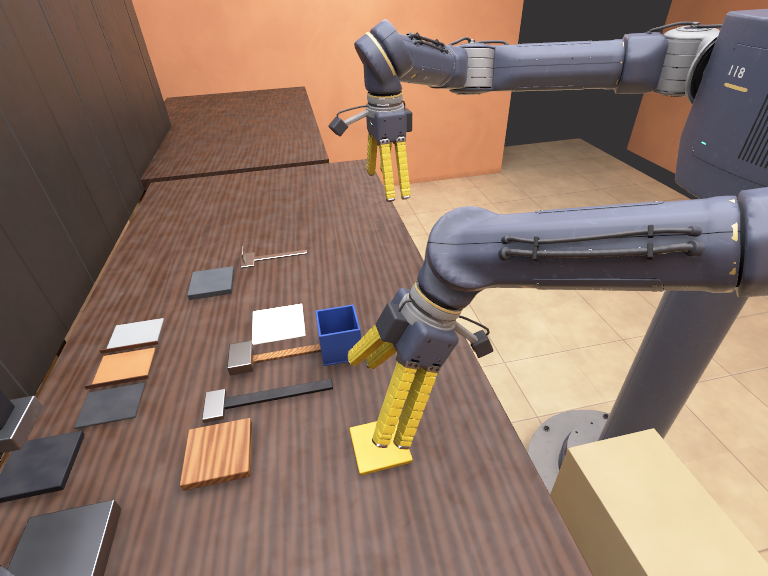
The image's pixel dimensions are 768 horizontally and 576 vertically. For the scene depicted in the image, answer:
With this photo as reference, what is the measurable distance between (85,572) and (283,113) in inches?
77.08

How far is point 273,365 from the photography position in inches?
30.14

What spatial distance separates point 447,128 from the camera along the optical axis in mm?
3355

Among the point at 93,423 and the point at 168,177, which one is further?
the point at 168,177

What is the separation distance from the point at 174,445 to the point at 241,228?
662mm

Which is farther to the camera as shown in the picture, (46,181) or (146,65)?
(146,65)

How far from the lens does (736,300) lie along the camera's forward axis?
3.033 ft

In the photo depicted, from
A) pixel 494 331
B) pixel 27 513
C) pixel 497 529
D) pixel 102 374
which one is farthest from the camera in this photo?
pixel 494 331

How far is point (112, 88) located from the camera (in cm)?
135.3

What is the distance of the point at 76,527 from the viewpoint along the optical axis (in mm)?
528

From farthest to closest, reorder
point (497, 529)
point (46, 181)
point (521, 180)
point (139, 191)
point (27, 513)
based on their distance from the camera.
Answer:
1. point (521, 180)
2. point (139, 191)
3. point (46, 181)
4. point (27, 513)
5. point (497, 529)

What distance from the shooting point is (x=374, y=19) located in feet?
9.26

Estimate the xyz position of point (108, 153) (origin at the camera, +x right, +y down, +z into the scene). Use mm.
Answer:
(-792, -387, 1250)

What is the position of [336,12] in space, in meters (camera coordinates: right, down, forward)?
(-0.301, -1.747, 2.756)

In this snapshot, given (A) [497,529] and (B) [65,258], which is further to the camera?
(B) [65,258]

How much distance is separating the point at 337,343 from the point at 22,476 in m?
0.47

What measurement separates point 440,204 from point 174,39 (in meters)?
2.01

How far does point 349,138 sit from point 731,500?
2.92 m

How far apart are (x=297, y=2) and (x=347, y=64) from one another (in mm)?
461

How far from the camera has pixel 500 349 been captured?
202.5 centimetres

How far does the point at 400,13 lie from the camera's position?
2.83 meters

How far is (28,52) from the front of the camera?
930 millimetres

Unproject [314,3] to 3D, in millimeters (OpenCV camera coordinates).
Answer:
(-432, -1770, 2703)
